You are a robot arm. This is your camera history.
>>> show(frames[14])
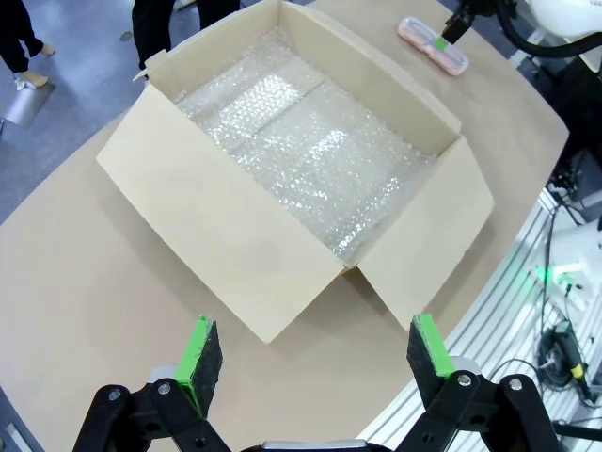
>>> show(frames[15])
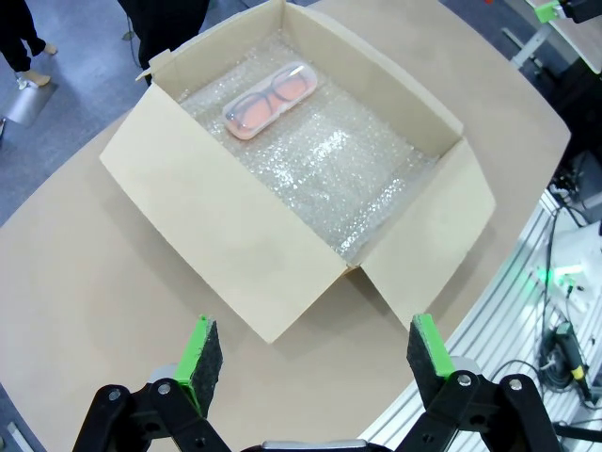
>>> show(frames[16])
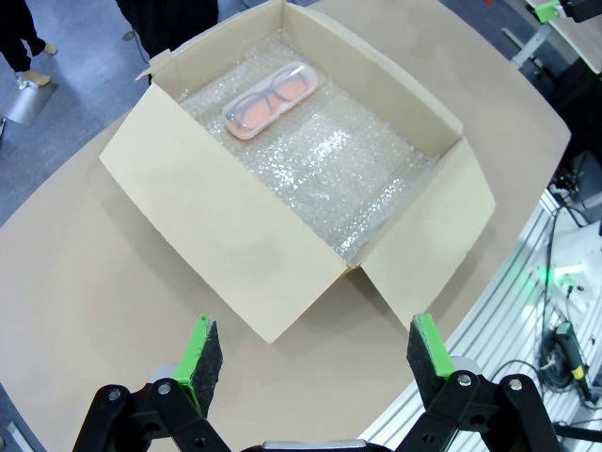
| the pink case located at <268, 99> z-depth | 0.480 meters |
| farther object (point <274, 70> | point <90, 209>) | point <274, 70> |
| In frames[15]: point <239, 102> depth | 0.468 meters |
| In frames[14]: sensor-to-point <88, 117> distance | 1.415 meters |
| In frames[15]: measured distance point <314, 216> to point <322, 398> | 0.246 meters |
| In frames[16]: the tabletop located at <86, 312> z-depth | 0.397 meters |
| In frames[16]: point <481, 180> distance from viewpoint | 0.440 meters |
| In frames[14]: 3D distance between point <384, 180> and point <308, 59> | 0.241 meters |
